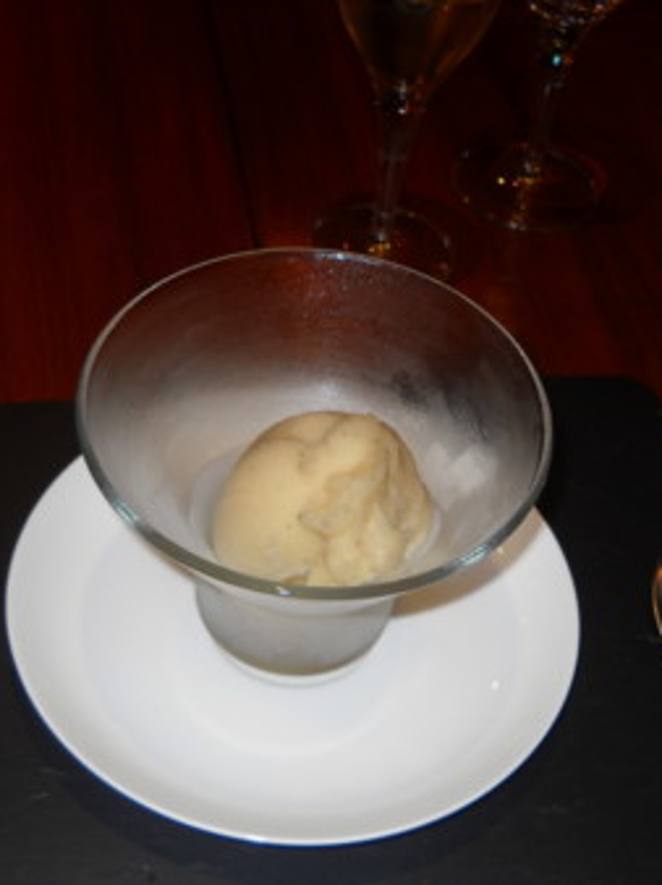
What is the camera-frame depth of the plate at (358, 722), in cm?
47.8
